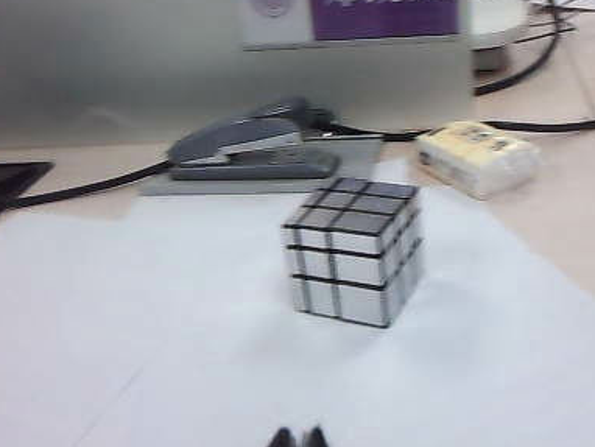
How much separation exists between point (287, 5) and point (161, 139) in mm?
186

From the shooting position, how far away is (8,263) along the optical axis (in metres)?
0.51

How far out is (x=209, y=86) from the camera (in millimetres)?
631

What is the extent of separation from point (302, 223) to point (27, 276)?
21.6 cm

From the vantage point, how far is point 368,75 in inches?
23.23

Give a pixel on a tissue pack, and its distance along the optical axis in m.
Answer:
(478,156), 0.484 m

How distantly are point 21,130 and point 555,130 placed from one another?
49.6cm

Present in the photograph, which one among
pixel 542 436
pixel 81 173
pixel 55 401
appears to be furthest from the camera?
pixel 81 173

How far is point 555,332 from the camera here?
1.180 ft

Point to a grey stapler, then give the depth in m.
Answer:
(254, 147), 0.553 m

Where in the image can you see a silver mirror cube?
[351, 248]

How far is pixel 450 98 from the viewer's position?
0.59 m

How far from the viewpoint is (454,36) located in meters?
0.56

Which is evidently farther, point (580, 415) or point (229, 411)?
point (229, 411)

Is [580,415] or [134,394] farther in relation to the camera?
[134,394]

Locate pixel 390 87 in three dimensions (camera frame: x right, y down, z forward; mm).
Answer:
(79, -115, 593)

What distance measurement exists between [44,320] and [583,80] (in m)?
0.51

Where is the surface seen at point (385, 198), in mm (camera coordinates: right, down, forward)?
(49, -14, 390)

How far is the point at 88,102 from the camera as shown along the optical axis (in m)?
0.67

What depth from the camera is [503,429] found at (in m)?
0.31
